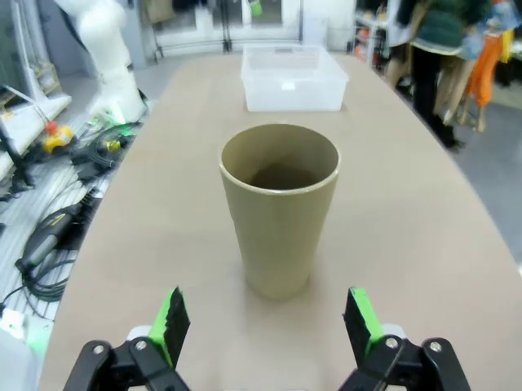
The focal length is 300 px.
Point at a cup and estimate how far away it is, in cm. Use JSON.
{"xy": [280, 204], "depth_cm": 18.5}
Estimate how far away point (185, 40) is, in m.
3.49
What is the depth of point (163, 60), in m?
3.54
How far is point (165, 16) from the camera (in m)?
3.08
